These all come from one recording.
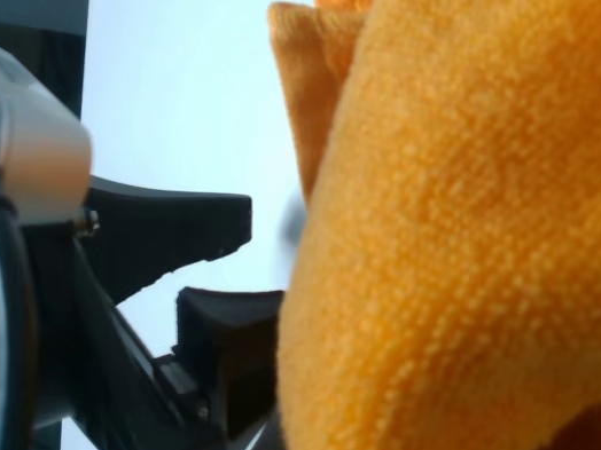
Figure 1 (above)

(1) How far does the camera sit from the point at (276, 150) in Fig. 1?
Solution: approximately 0.250 m
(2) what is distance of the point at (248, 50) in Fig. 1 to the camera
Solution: approximately 0.261 m
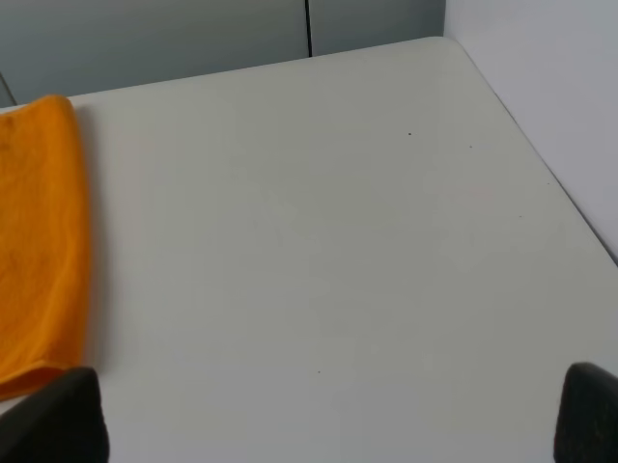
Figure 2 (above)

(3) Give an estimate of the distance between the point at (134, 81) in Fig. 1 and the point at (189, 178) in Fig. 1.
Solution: approximately 0.077 m
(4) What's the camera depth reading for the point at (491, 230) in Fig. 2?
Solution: approximately 0.484 m
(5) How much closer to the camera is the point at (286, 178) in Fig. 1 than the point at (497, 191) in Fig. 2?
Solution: 0.267 m
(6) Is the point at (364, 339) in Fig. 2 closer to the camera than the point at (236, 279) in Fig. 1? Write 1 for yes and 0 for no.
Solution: 0
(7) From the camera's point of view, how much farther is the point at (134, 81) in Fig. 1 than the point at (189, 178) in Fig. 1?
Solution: approximately 0.046 m
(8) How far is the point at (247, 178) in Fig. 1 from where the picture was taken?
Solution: approximately 0.268 m
